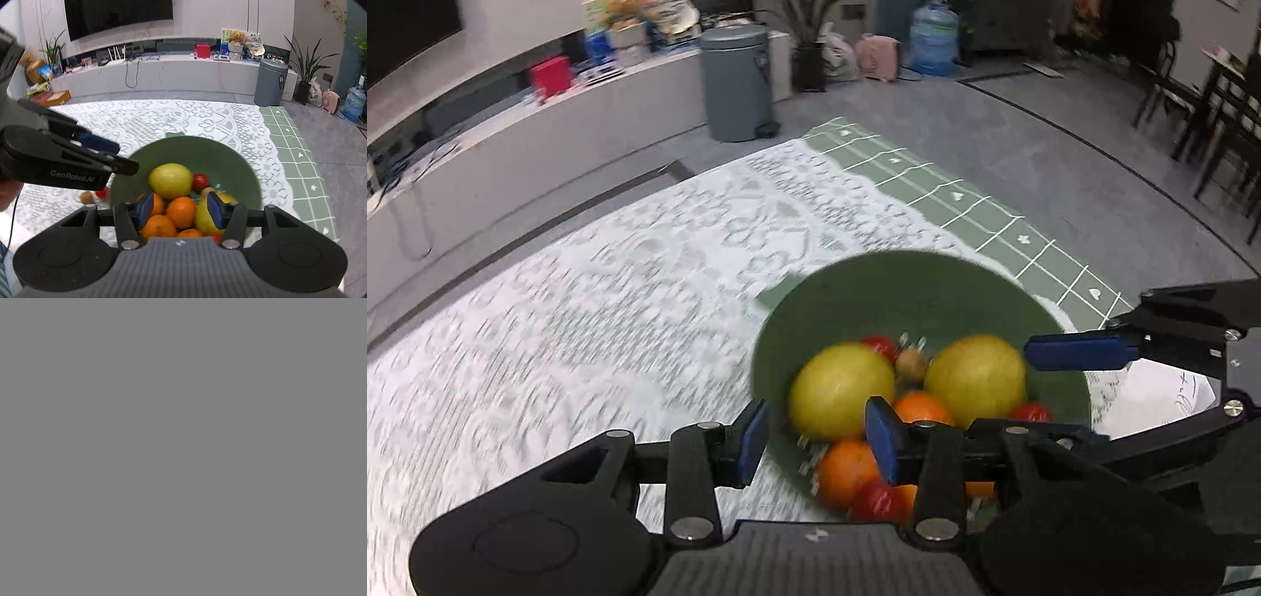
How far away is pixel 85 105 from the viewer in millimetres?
583

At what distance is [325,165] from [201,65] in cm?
127.6

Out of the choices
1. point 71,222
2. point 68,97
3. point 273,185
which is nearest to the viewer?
point 71,222

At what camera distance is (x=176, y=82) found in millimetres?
1522

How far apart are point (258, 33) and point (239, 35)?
0.745 feet

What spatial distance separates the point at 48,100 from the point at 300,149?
7.600ft

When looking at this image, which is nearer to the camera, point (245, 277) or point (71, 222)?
point (245, 277)

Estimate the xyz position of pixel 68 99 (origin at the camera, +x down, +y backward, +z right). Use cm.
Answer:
(-67.7, -170.8, -137.5)

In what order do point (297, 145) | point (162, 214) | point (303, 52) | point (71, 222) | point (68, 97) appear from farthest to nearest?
point (68, 97) → point (303, 52) → point (297, 145) → point (162, 214) → point (71, 222)

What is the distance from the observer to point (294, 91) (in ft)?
4.680

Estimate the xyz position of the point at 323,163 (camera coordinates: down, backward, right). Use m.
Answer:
(0.063, -0.857, 0.961)

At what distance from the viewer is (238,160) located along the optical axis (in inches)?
9.54

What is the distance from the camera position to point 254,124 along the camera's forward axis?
0.435 m

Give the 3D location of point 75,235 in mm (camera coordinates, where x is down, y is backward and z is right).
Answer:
(33, -55, -43)

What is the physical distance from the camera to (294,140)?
0.385 metres

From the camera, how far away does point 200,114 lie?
0.477 meters

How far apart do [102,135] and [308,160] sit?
53.3 centimetres

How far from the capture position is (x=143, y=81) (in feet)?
5.048

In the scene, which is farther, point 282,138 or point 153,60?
point 153,60

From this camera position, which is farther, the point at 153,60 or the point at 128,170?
the point at 153,60

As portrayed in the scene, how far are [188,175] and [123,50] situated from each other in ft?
5.877

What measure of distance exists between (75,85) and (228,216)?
7.085 ft

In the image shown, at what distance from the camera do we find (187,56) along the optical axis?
4.777ft
